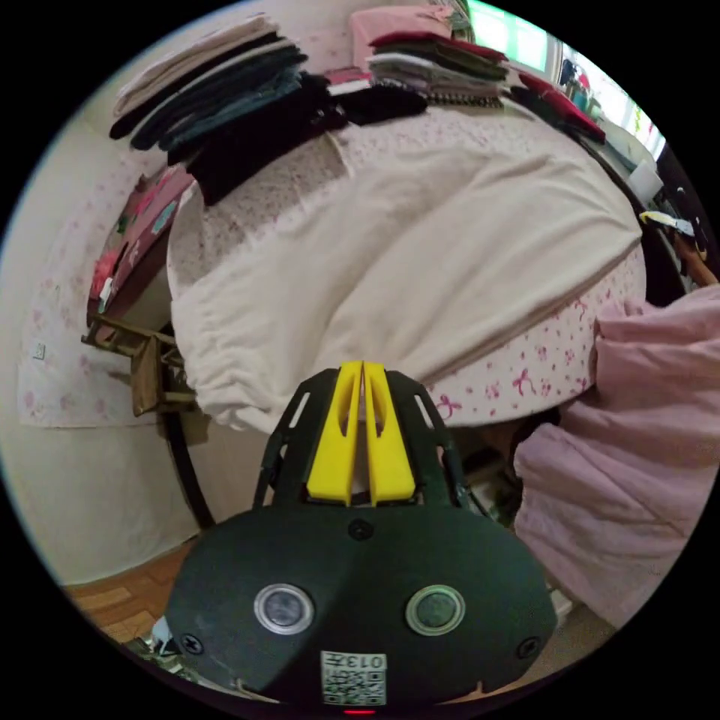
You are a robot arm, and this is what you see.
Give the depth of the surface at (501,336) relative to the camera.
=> 22.3 centimeters
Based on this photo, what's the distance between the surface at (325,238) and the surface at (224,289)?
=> 16.0 centimeters
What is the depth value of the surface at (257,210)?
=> 32.2 centimeters
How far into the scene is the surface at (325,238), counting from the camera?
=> 26.9 centimeters
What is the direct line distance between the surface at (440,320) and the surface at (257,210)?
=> 40.6 centimeters
